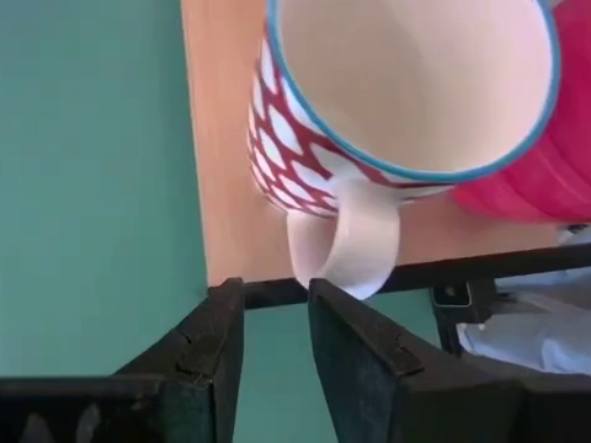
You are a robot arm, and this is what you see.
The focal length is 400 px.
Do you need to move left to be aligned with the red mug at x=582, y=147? Nope
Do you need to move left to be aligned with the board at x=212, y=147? Yep
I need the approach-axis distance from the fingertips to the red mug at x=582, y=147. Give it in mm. About 33mm
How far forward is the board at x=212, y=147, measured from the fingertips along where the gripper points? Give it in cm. About 11.3cm
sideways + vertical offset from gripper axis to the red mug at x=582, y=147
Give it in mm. Right 101mm, up 36mm
